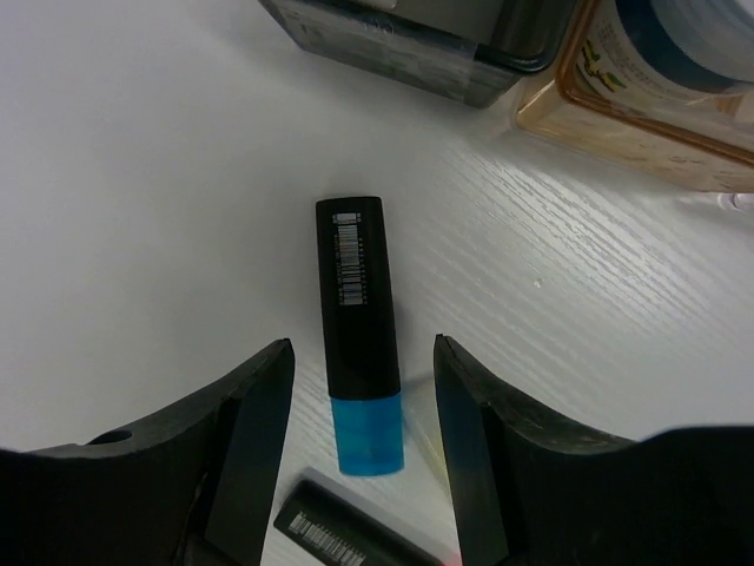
For the fingertips to be even with the blue highlighter seen at x=357, y=295, the arm must advance 2.2 centimeters.
